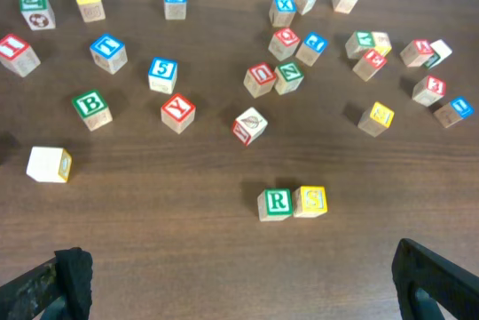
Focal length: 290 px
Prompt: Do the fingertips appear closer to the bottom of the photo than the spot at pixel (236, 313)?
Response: No.

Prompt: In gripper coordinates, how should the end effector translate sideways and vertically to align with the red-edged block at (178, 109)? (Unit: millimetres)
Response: The gripper should go 65 millimeters to the left and 25 millimeters down.

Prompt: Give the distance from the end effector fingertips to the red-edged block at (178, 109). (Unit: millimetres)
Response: 274 millimeters, roughly.

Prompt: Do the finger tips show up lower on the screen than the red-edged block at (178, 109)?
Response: Yes.

